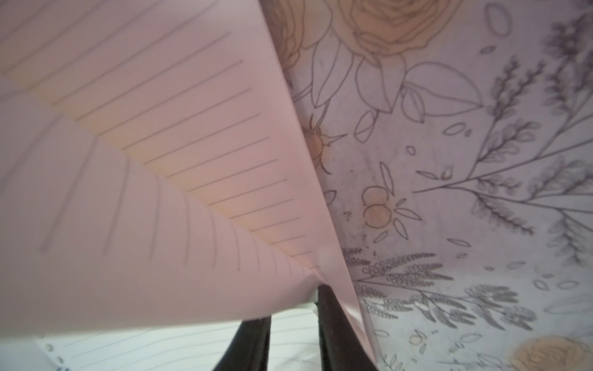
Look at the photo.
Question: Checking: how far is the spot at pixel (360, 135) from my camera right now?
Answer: approx. 7.2 centimeters

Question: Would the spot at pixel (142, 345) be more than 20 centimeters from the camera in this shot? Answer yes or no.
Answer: no

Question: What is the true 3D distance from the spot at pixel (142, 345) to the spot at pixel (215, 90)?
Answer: approx. 16.4 centimeters

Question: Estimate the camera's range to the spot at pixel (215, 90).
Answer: approx. 7.2 centimeters

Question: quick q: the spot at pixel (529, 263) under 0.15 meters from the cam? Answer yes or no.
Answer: yes

